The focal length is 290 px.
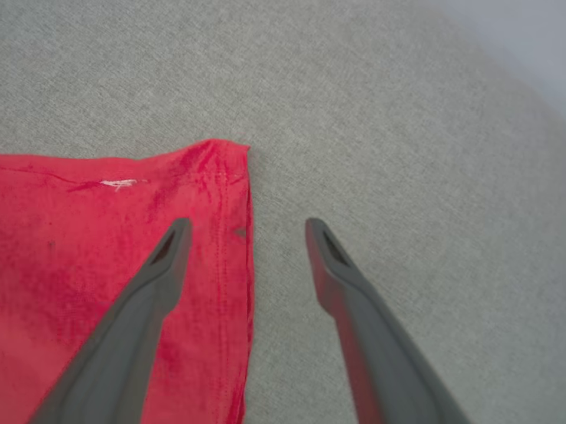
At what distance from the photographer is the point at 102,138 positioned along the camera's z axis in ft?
0.53

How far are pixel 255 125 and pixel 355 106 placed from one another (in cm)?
7.3

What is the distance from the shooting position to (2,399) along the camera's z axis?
135mm

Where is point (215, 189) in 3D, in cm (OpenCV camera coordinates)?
(-4.2, -1.4, 17.2)

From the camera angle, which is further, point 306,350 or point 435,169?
point 435,169

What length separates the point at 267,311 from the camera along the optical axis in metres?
0.18

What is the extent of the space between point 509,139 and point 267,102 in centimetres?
19.9

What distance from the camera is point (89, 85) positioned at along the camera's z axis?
160mm

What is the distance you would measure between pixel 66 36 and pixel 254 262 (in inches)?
7.29

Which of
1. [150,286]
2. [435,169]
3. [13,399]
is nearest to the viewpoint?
[150,286]

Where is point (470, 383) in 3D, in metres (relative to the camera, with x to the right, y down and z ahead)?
(0.137, 0.126, 0.225)

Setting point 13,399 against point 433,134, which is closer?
point 13,399

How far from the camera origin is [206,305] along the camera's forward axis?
17.2 cm

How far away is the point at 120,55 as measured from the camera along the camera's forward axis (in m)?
0.17

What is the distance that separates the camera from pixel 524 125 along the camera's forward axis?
25.5 cm

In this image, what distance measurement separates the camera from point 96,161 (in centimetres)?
15.8

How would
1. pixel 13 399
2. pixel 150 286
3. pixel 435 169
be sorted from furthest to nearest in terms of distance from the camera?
pixel 435 169 > pixel 13 399 > pixel 150 286

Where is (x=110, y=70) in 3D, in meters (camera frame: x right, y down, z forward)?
(-0.107, -0.089, 0.164)

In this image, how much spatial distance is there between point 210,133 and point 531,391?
1.040 feet

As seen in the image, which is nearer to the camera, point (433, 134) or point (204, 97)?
point (204, 97)

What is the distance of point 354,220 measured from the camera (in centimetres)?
20.1

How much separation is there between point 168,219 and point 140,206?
1.8 centimetres

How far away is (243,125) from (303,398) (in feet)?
0.60
